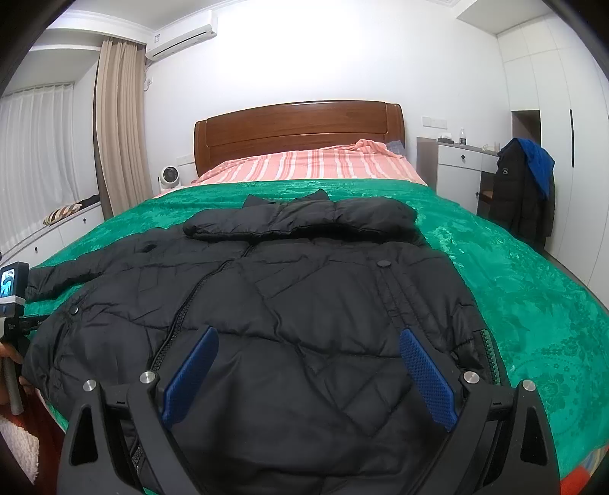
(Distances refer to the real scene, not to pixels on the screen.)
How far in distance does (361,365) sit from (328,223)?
0.22 metres

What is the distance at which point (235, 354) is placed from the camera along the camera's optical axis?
0.479 feet

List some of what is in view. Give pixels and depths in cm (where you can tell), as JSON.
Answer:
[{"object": "black puffer jacket", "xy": [304, 304], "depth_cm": 18.4}, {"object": "wooden headboard", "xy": [297, 129], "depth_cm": 167.8}, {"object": "small fan", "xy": [169, 176], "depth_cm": 191.8}, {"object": "green bedspread", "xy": [533, 286]}, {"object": "collar", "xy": [297, 223], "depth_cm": 33.3}, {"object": "white cabinet", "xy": [456, 171], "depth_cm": 136.3}]

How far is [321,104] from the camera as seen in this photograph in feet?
5.21

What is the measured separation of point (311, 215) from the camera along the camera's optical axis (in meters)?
0.34

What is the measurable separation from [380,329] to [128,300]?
0.878 ft

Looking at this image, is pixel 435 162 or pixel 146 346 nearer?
pixel 146 346

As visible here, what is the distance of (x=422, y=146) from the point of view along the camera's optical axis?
5.304ft

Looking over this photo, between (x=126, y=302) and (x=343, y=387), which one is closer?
(x=343, y=387)

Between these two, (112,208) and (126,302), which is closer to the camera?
(126,302)

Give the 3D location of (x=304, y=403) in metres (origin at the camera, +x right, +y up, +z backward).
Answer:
(-0.002, -0.083, -0.120)

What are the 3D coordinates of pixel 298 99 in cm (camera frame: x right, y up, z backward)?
(-8.3, 138.4, -163.0)

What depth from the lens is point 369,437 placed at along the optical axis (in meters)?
0.10

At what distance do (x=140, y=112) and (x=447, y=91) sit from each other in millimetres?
3097

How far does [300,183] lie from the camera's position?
1.04 metres

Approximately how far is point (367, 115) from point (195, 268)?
1893 millimetres

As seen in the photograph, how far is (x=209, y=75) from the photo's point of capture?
1525 mm

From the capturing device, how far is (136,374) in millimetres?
133
